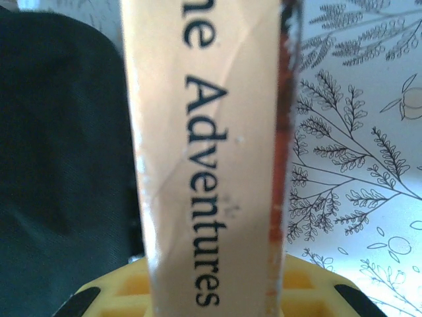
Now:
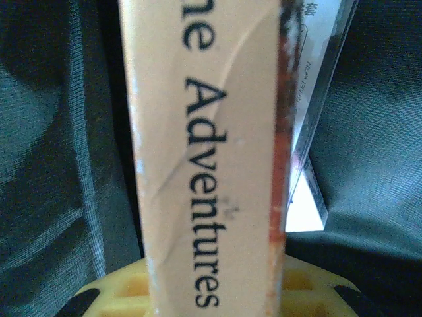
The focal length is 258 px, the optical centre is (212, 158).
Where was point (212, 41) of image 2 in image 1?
moved
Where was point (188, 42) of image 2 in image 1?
moved
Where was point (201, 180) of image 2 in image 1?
moved
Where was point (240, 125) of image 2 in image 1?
moved
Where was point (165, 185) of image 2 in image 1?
moved
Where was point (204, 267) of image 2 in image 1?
moved
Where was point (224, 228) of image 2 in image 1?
moved
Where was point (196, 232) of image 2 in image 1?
moved
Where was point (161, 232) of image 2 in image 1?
moved
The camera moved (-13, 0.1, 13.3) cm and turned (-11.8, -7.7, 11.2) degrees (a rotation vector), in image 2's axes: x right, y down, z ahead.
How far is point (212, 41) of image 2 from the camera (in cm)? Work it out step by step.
Match in image 1: it moved, so can't triangulate
Depth ≈ 4.5 cm
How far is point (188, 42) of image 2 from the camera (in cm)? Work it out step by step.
Match in image 1: it moved, so can't triangulate
Depth ≈ 4.6 cm
